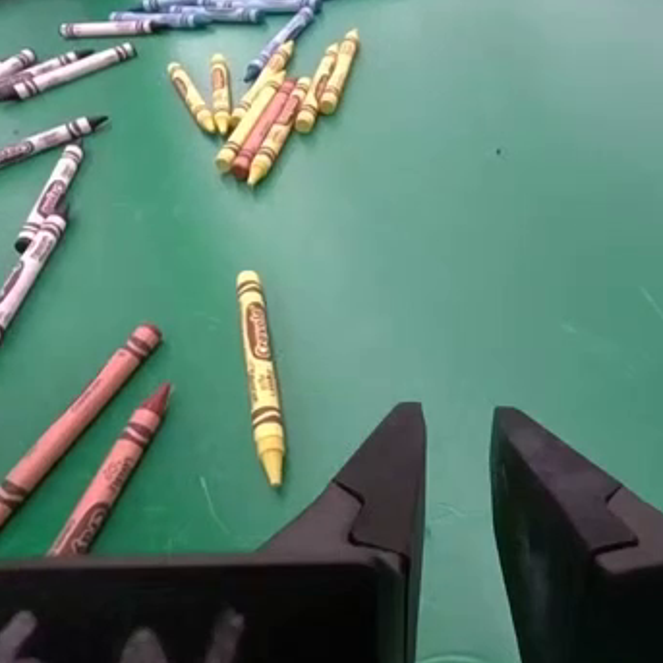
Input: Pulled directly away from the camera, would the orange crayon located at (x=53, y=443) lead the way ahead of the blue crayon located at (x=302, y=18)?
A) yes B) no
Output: B
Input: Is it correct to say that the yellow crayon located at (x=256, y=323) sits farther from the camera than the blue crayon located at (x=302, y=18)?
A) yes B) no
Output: B
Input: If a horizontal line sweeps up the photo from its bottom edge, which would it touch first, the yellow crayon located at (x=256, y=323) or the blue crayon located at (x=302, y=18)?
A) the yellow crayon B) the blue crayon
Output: A
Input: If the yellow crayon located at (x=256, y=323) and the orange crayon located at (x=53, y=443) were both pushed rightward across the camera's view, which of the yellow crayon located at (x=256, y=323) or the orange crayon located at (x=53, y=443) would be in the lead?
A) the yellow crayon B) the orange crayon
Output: A
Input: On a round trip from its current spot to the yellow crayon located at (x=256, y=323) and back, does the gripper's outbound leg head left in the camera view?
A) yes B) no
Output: A
